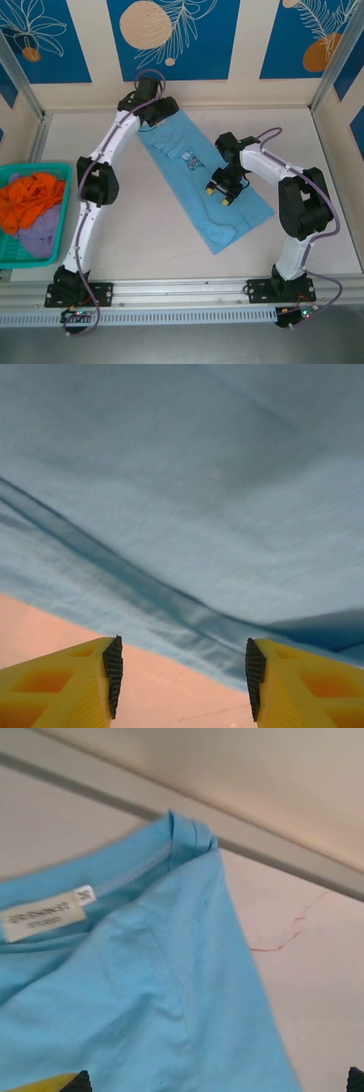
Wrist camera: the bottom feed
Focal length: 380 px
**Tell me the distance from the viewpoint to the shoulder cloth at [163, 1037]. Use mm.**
About 227 millimetres from the camera.

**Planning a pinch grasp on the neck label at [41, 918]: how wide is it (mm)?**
Somewhere near 17 millimetres.

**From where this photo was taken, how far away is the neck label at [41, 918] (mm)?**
Maybe 199 millimetres.

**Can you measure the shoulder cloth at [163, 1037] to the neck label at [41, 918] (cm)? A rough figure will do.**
Straight line: 10 centimetres.

